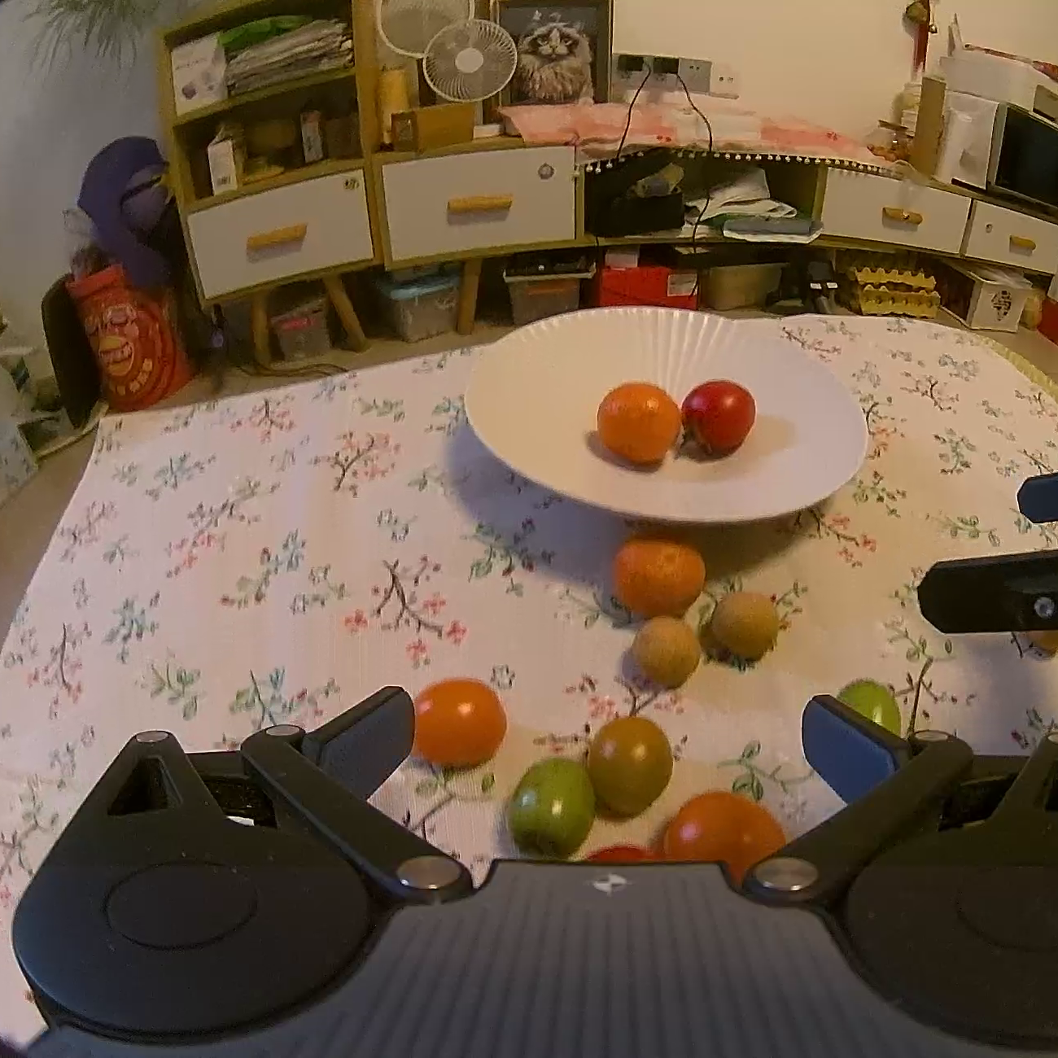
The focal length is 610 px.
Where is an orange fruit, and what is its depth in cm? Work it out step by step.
Pixel: (637, 420)
Opposite edges: (601, 402), (676, 440)
Size in pixels = √((676 - 601)² + (440 - 402)²) = 84 px
Physical size ≈ 4.2 cm
Depth = focal length · physical size / size in pixels = 610 · 4.2 / 84 = 30.5 cm
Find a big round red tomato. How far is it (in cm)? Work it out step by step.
Pixel: (719, 413)
Opposite edges: (691, 390), (746, 438)
Size in pixels = √((746 - 691)² + (438 - 390)²) = 73 px
Physical size ≈ 3.9 cm
Depth = focal length · physical size / size in pixels = 610 · 3.9 / 73 = 32.6 cm
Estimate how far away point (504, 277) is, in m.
1.11
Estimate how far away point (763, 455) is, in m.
0.31
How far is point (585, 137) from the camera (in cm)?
93.4
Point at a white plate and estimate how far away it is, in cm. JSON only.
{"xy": [538, 387], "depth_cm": 33.2}
